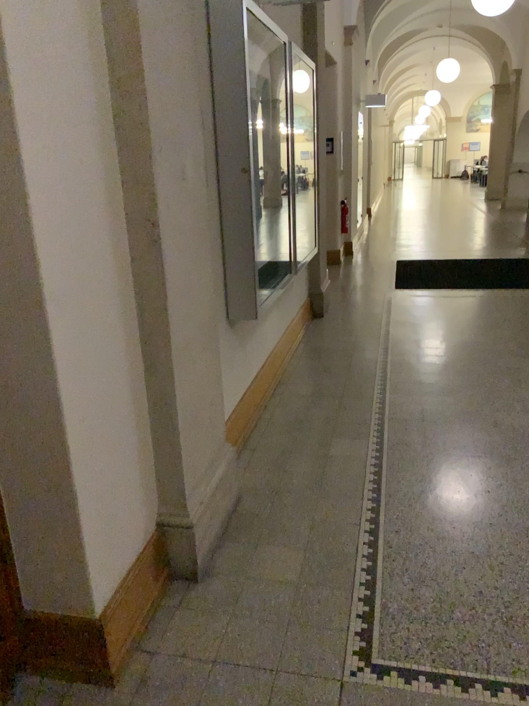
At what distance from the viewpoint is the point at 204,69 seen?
231 centimetres

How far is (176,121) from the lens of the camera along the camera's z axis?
196cm

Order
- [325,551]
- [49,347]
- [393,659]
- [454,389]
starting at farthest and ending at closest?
[454,389], [325,551], [393,659], [49,347]

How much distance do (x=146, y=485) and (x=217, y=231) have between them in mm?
1223

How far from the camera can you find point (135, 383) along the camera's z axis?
6.56 feet

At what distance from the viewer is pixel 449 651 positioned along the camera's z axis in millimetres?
1849

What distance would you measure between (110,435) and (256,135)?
7.05 feet

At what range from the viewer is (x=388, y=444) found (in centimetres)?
317

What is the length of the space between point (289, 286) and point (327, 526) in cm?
233

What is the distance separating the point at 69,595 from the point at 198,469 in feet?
2.26

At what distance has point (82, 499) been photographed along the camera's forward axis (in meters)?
1.68

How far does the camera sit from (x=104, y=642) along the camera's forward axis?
1.78 m

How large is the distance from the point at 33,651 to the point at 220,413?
1.27 m

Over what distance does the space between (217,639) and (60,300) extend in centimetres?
121

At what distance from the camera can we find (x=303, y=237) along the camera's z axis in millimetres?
4820

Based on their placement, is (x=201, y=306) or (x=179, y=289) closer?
(x=179, y=289)

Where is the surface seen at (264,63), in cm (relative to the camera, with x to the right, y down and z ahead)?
(1, -165, 343)

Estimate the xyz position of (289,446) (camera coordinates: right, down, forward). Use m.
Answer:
(0.14, 0.55, 3.20)

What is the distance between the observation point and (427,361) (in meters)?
4.38

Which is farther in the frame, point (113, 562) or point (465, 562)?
point (465, 562)

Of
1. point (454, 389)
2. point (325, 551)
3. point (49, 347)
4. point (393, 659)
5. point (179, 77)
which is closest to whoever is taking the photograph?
point (49, 347)

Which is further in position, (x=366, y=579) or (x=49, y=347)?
(x=366, y=579)

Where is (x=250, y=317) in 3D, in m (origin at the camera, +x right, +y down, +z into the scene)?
(-0.07, -0.15, 3.19)
